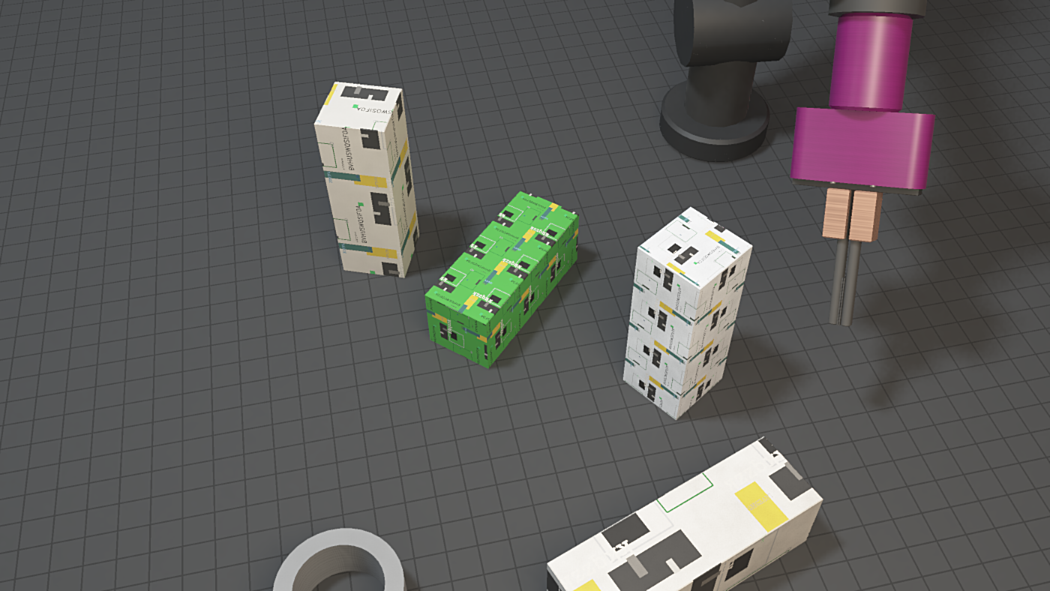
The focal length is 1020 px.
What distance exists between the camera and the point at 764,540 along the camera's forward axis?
84.3 centimetres

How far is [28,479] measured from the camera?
958 mm

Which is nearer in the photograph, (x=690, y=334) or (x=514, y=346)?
(x=690, y=334)

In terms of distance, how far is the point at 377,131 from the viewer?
3.189 ft

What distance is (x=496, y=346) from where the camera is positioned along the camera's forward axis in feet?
3.40

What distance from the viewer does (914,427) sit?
99.2 centimetres

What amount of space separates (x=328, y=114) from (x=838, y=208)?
48.5 centimetres

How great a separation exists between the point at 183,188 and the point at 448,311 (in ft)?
1.39

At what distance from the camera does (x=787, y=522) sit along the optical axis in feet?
2.77

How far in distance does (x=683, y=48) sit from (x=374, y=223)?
0.41 m

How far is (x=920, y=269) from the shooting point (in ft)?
3.71

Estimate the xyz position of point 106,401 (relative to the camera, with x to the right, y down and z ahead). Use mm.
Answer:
(-418, 106, 1017)

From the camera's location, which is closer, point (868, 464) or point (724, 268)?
point (724, 268)

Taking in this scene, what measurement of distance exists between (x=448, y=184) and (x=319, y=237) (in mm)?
169

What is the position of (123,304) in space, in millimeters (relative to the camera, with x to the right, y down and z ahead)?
(-435, 9, 1103)

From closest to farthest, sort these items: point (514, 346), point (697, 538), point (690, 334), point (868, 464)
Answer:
1. point (697, 538)
2. point (690, 334)
3. point (868, 464)
4. point (514, 346)

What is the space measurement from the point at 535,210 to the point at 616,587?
436 millimetres

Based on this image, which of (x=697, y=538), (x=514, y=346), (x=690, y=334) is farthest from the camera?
(x=514, y=346)

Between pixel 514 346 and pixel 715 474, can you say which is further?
pixel 514 346

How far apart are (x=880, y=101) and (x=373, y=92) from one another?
476mm

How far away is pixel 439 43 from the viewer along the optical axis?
1420mm

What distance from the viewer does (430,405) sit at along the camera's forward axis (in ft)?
3.32

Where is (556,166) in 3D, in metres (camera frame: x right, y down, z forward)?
(0.039, -0.158, 1.248)
